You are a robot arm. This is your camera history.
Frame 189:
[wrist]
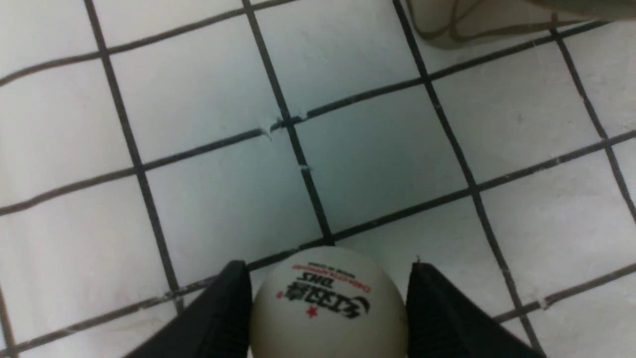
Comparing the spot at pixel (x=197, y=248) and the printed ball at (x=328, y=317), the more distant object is the spot at pixel (x=197, y=248).
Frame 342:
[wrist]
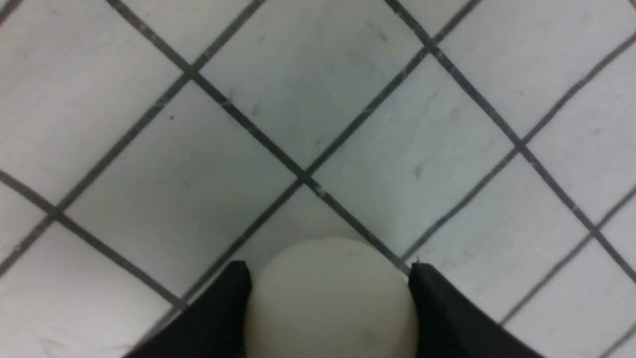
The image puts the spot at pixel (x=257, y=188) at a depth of 11.6 centimeters.
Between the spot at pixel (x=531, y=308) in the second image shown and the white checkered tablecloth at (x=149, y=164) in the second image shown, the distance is 11.9 centimeters.
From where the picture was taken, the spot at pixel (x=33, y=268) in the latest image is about 11.2 centimeters away.
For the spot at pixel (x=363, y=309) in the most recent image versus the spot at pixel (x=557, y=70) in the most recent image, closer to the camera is the spot at pixel (x=363, y=309) in the most recent image.
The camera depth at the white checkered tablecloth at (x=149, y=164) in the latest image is 11.1 centimeters.
